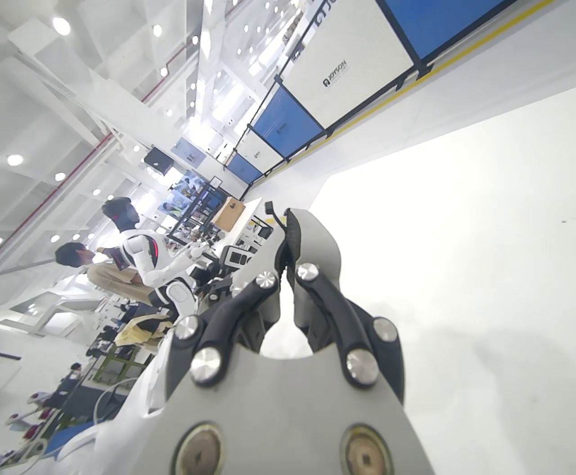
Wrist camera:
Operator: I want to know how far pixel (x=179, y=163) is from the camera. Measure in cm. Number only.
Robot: 389.9
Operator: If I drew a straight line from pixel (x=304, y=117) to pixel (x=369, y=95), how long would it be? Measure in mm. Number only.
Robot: 996
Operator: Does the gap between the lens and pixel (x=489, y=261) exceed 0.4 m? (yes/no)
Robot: no
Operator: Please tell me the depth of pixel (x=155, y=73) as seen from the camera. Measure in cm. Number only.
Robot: 389.0
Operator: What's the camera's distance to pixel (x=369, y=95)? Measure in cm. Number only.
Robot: 238.8
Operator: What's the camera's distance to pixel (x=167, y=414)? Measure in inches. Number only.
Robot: 1.9
